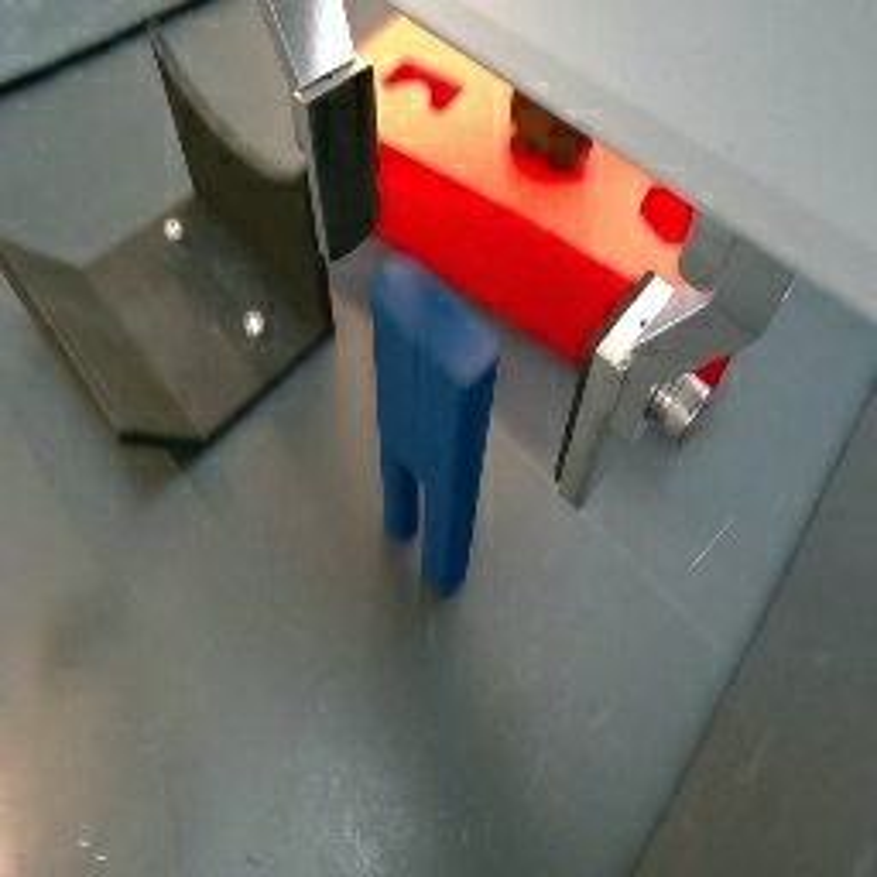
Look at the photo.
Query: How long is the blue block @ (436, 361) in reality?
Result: Approximately 3.7 inches
